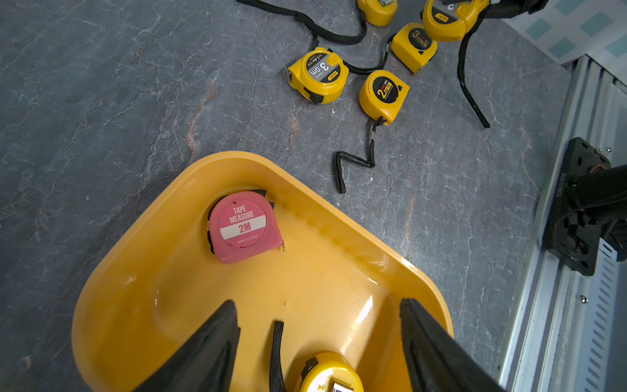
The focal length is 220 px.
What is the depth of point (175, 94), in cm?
24.3
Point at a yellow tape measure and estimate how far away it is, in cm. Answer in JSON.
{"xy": [414, 48], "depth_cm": 30.5}
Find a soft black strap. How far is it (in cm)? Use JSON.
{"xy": [345, 40], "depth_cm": 30.3}
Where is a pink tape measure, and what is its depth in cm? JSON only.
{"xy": [242, 230], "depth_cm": 19.7}
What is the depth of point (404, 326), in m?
0.087
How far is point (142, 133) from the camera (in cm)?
22.5
